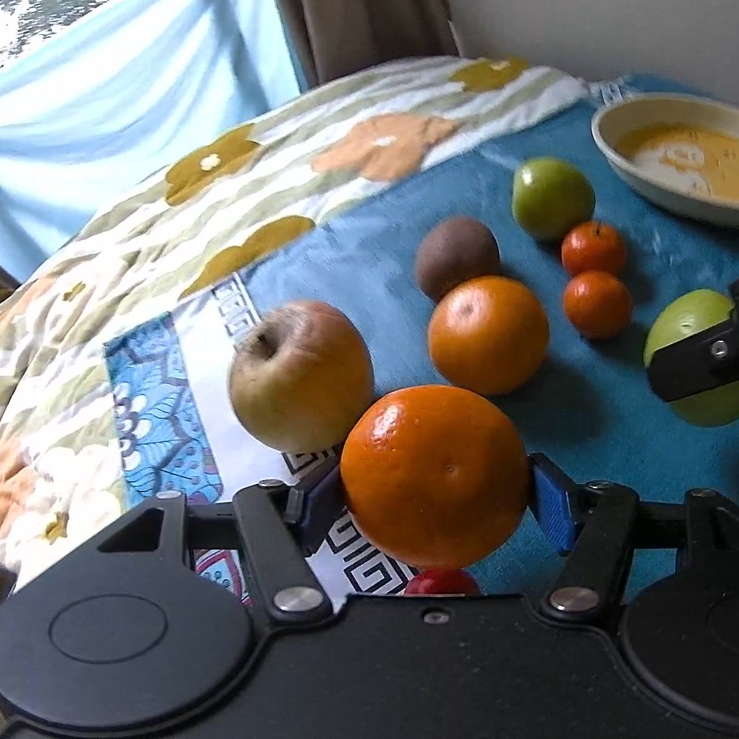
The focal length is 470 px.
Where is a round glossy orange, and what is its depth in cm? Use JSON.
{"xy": [595, 299], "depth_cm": 22.9}
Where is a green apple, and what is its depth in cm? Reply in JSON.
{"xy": [554, 197], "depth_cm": 27.3}
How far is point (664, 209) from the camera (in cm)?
30.2
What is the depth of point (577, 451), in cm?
21.0
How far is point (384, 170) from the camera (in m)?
0.791
